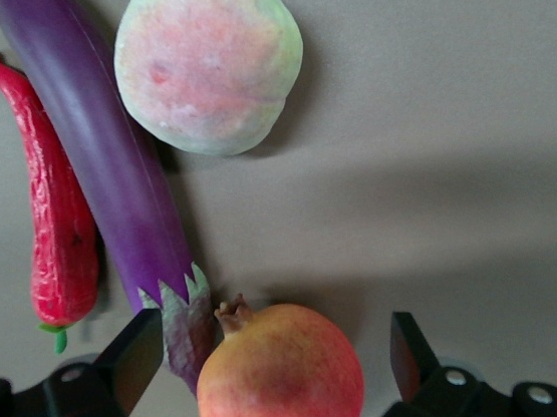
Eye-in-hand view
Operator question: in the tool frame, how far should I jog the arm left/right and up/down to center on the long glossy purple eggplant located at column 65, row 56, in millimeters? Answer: left: 99, up: 113
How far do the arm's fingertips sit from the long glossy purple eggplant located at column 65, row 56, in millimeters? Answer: 153
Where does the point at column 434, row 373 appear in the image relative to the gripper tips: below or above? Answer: below
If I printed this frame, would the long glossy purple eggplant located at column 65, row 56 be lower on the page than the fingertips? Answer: no
